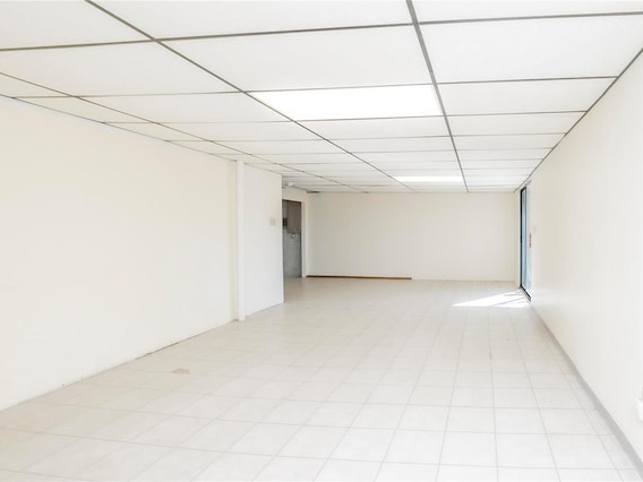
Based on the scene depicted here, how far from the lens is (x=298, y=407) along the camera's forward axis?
4.46 m

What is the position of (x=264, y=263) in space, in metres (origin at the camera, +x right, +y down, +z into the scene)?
(-1.03, 0.40, 9.46)

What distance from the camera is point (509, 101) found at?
165 inches

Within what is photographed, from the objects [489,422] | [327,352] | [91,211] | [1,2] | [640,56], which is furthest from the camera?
[327,352]

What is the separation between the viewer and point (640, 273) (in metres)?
3.09

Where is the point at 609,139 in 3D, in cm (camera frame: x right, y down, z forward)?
(217, -76, 388)

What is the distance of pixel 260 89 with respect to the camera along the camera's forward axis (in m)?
4.01

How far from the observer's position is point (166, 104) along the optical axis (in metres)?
4.53

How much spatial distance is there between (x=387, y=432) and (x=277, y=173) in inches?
266

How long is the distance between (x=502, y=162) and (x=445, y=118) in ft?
11.2

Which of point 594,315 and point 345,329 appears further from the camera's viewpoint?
point 345,329

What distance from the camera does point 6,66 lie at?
3524 mm

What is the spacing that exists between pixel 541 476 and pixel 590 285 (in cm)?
202

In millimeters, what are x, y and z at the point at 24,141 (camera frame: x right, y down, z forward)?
(-2552, -851, 4559)

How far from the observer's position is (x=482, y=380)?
513 centimetres

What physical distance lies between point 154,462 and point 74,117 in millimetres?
3363

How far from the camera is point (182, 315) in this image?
703cm

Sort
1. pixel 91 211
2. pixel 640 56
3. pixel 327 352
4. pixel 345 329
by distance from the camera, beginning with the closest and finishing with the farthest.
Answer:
pixel 640 56, pixel 91 211, pixel 327 352, pixel 345 329

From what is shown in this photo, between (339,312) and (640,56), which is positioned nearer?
(640,56)

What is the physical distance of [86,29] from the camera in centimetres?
286

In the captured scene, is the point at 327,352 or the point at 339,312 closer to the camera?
the point at 327,352

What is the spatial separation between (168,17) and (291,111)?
2.08m

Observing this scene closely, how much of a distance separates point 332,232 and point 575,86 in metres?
12.0
